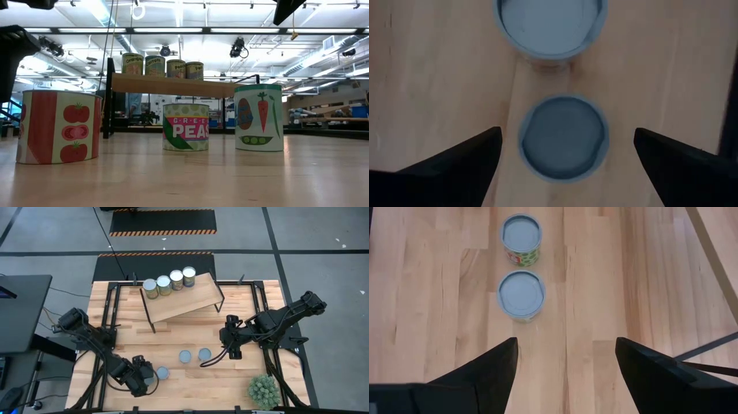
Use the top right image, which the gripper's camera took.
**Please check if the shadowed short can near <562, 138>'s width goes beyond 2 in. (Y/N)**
Y

